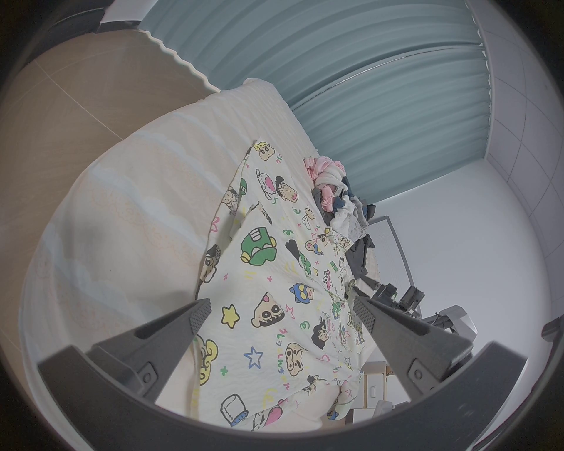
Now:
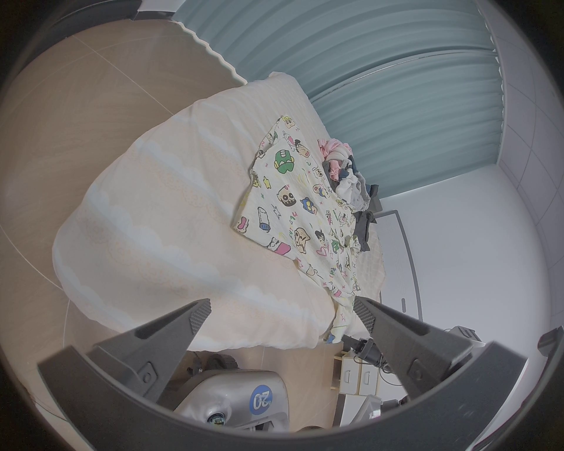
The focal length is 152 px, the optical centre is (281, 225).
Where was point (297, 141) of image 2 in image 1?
[279, 179]
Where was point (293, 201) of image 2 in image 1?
[280, 316]
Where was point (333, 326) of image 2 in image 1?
[338, 403]
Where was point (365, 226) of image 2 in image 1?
[363, 252]
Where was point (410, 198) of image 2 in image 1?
[401, 201]
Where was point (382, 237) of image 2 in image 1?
[375, 246]
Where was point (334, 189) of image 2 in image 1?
[328, 223]
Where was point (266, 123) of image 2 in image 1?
[225, 168]
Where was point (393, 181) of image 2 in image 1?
[383, 186]
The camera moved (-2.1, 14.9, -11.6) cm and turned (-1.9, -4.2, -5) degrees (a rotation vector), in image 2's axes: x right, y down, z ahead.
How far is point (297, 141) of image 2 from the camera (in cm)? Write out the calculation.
In image 1: (279, 179)
Lens distortion: too large to triangulate
Depth by eye ≈ 42.2 cm
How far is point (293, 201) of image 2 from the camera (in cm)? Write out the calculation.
In image 1: (280, 316)
Lens distortion: too large to triangulate
Depth by eye ≈ 28.5 cm
